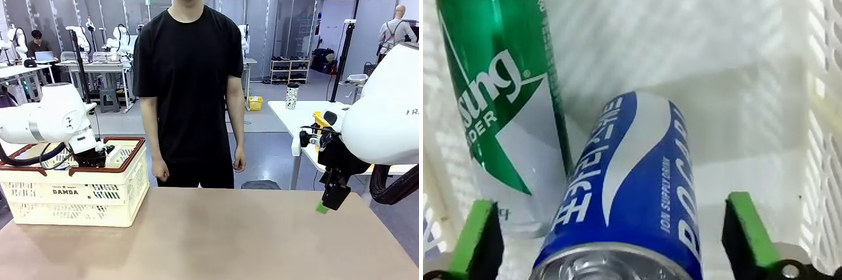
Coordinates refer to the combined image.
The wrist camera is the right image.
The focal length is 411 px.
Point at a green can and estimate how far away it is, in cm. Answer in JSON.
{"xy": [501, 87], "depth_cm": 17.6}
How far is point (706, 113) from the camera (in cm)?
22.1
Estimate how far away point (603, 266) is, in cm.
10.3
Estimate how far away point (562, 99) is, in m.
0.227
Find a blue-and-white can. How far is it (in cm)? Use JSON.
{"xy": [630, 191], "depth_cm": 12.5}
